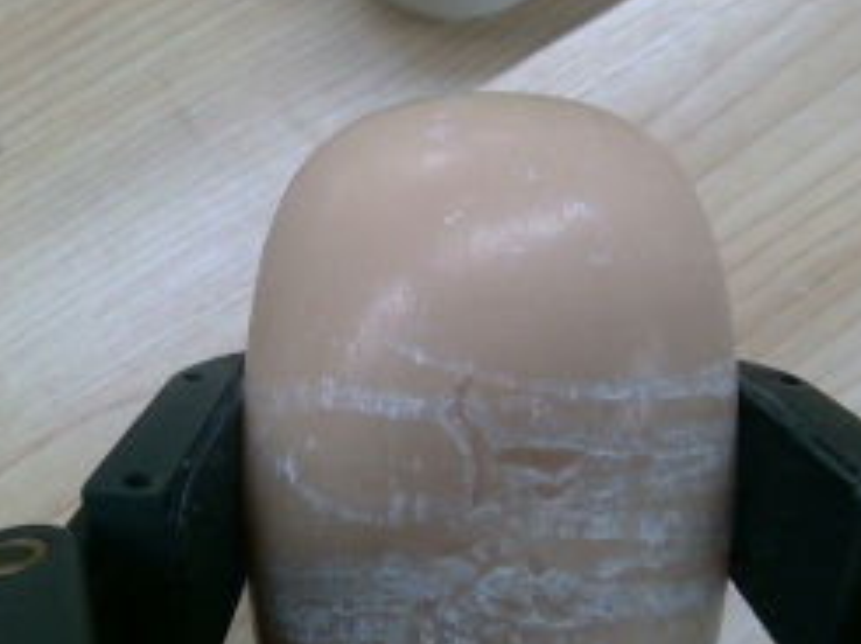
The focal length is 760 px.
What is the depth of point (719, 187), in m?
0.15
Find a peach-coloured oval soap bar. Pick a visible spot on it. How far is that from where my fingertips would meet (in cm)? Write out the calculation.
Where the fingertips would meet: at (471, 442), depth ≈ 11.2 cm
Peach-coloured oval soap bar: at (491, 400), depth ≈ 7.2 cm
Forward = object depth - fingertip depth = 7.2 - 11.2 = -4.0 cm
Right of the fingertips ≈ -0.2 cm
Down from the fingertips ≈ -0.6 cm
Total distance = √(forward² + right² + down²) = √((-4.0)² + (-0.2)² + (-0.6)²) = 4.0 cm
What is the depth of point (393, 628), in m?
0.08
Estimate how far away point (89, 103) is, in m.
0.15
